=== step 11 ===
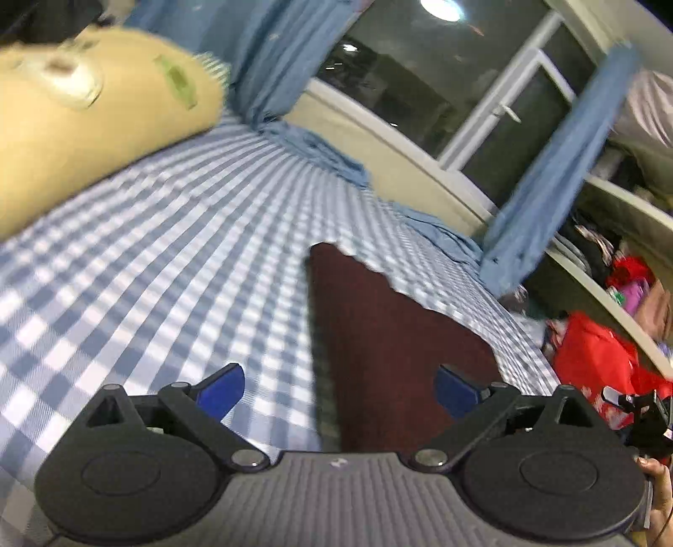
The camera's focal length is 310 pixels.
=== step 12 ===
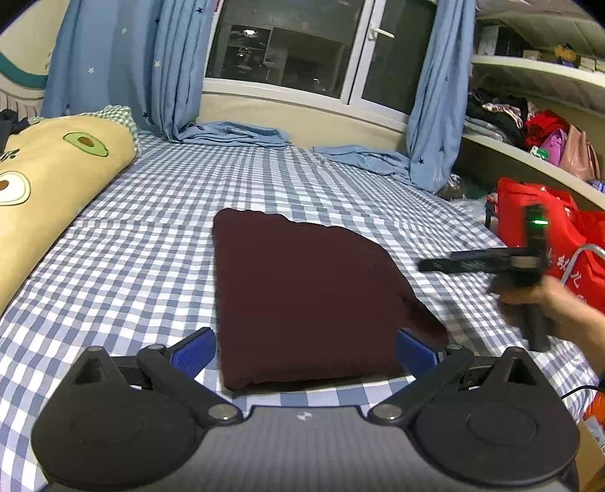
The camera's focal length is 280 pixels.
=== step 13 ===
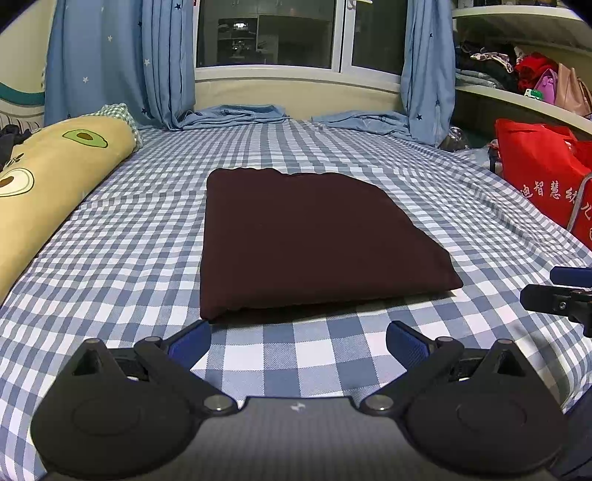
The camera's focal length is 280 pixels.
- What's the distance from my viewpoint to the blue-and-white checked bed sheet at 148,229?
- 383 millimeters
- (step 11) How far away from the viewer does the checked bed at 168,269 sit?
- 261 millimeters
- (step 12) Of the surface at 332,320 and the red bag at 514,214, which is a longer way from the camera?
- the red bag at 514,214
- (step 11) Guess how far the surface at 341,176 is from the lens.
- 1198 millimeters
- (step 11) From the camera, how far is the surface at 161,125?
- 373 millimeters
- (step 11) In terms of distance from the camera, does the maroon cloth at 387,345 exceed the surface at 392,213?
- no
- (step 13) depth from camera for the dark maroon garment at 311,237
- 323 millimeters
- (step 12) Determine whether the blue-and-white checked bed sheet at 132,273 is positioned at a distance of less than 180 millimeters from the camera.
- no
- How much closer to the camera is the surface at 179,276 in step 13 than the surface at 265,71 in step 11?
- 622 millimeters
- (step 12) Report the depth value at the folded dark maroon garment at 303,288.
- 363 millimeters
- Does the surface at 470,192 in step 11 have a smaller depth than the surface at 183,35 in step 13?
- no
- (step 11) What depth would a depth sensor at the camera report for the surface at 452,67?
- 1191 millimeters
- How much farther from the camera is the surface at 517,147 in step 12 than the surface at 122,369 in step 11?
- 791 millimeters
